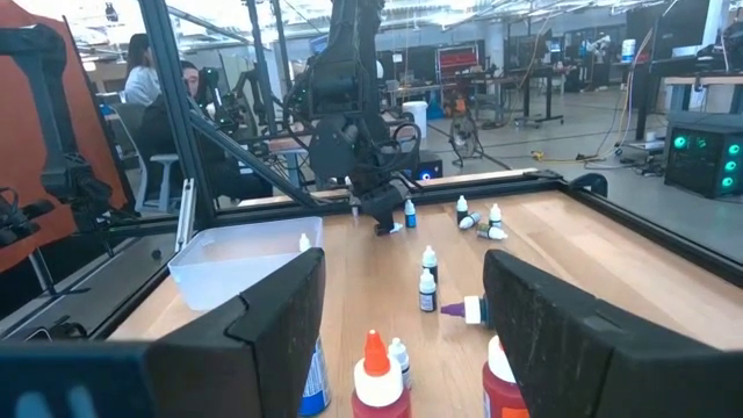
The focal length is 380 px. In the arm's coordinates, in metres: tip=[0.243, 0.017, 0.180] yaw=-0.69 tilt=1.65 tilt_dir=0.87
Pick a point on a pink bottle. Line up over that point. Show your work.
Pink bottle: pixel (380, 398)
Where the gripper would land: below the image
Offset right in the image ≈ -0.018 m
Offset up in the image ≈ 0.068 m
Image right, in the arm's axes = (cos(yaw), sin(yaw)) = (cos(-0.69), sin(-0.69)) = (0.771, -0.637)
Image up, in the arm's axes = (-sin(yaw), cos(yaw)) = (0.637, 0.771)
Move = offset right × image right + offset up × image up = -0.018 × (0.771, -0.637) + 0.068 × (0.637, 0.771) = (0.029, 0.064) m
Goal = tip + move = (0.243, 0.017) + (0.029, 0.064) = (0.272, 0.081) m
Distance to move = √(0.029² + 0.064²) = 0.070 m
Already lined up (within 0.02 m)? 0.070 ≥ 0.02, so no
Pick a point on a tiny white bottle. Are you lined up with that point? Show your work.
Tiny white bottle: pixel (401, 348)
Where the gripper would land: below the image
Offset right in the image ≈ -0.002 m
Offset up in the image ≈ 0.163 m
Image right, in the arm's axes = (cos(yaw), sin(yaw)) = (cos(-0.69), sin(-0.69)) = (0.771, -0.637)
Image up, in the arm's axes = (-sin(yaw), cos(yaw)) = (0.637, 0.771)
Move = offset right × image right + offset up × image up = -0.002 × (0.771, -0.637) + 0.163 × (0.637, 0.771) = (0.102, 0.127) m
Goal = tip + move = (0.243, 0.017) + (0.102, 0.127) = (0.345, 0.144) m
Distance to move = √(0.102² + 0.127²) = 0.163 m
Lined up (within 0.02 m)? 0.163 ≥ 0.02, so no
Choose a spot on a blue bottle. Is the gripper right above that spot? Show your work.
Blue bottle: pixel (316, 396)
Where the gripper would land: below the image
Offset right in the image ≈ -0.073 m
Offset up in the image ≈ 0.146 m
Image right, in the arm's axes = (cos(yaw), sin(yaw)) = (cos(-0.69), sin(-0.69)) = (0.771, -0.637)
Image up, in the arm's axes = (-sin(yaw), cos(yaw)) = (0.637, 0.771)
Move = offset right × image right + offset up × image up = -0.073 × (0.771, -0.637) + 0.146 × (0.637, 0.771) = (0.037, 0.159) m
Goal = tip + move = (0.243, 0.017) + (0.037, 0.159) = (0.280, 0.176) m
Distance to move = √(0.037² + 0.159²) = 0.163 m
Lined up (within 0.02 m)? 0.163 ≥ 0.02, so no
